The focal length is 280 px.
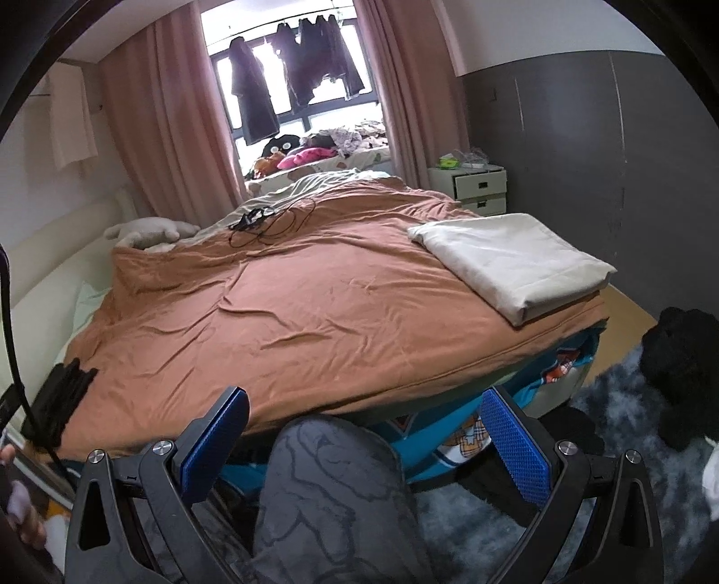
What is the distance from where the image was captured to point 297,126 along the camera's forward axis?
2266mm

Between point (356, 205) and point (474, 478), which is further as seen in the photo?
point (356, 205)

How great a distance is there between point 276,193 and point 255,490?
5.090ft

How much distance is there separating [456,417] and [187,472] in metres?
0.466

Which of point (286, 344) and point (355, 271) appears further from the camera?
point (355, 271)

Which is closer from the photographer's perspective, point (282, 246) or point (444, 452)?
point (444, 452)

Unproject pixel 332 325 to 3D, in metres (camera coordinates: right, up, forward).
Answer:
(-0.051, -0.028, 0.490)

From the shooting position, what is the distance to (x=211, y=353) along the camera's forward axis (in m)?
0.521

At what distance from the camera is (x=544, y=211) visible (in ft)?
4.427

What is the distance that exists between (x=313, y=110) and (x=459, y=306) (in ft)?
8.828

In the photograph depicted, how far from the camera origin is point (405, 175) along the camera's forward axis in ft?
5.969

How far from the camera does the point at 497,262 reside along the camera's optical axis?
1.516ft

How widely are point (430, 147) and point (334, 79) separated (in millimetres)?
1041

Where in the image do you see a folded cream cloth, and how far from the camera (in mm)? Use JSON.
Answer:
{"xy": [512, 265], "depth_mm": 442}

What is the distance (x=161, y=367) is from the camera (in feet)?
1.725

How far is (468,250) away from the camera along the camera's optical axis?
0.514 metres

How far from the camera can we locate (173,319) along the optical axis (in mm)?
744

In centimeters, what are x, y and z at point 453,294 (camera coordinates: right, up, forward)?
(16.5, 2.7, 47.8)
